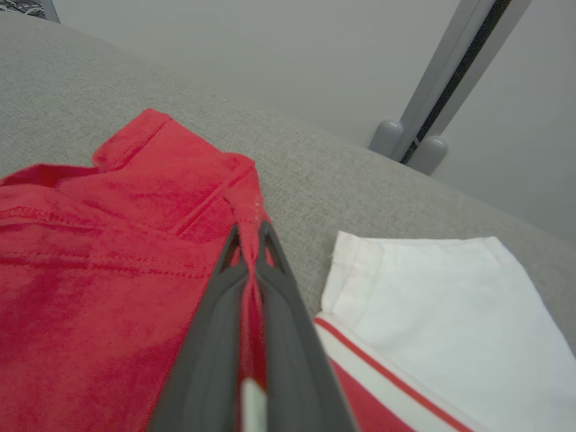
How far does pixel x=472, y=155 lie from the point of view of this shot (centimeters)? Roughly 45.3 cm
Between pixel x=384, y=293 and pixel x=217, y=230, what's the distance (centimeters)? Roughly 9.4 cm
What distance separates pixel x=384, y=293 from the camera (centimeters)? Roughly 15.7 cm
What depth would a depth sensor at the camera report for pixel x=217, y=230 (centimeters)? Roughly 16.0 cm
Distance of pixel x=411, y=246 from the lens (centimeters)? Roughly 17.8 cm
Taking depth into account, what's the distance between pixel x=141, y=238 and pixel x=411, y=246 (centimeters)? Roughly 15.2 cm
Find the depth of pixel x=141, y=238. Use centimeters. Roughly 14.9 cm
